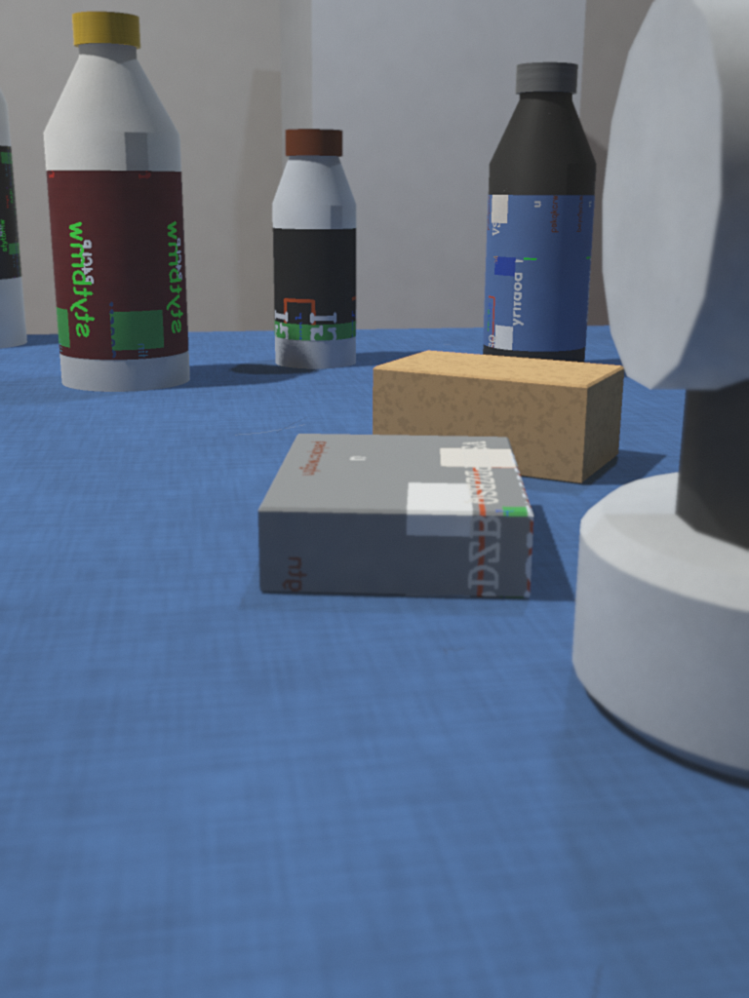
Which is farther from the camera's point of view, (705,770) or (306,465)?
(306,465)

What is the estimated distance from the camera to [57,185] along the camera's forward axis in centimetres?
49.6

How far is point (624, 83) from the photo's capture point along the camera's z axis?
0.20 metres

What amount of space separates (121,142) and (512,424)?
240mm

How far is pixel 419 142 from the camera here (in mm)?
1946

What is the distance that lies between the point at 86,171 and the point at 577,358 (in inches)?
9.99

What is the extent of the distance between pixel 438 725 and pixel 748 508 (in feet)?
0.22

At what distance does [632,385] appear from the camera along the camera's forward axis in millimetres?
539

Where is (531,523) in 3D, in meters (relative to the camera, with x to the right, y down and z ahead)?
(0.036, 0.006, 0.254)

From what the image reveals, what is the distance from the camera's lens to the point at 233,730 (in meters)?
0.20

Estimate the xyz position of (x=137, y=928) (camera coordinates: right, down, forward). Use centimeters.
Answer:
(-3.1, 5.7, 14.4)

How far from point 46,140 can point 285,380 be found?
0.16m

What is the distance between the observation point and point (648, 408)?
19.01 inches

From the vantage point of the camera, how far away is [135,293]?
19.84 inches

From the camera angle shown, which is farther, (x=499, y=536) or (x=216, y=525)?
(x=216, y=525)

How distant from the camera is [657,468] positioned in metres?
0.38

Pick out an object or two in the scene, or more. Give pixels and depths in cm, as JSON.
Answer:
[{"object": "bottle", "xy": [540, 222], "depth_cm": 52.8}]

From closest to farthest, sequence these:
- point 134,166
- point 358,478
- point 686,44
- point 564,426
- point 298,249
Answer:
point 686,44, point 358,478, point 564,426, point 134,166, point 298,249
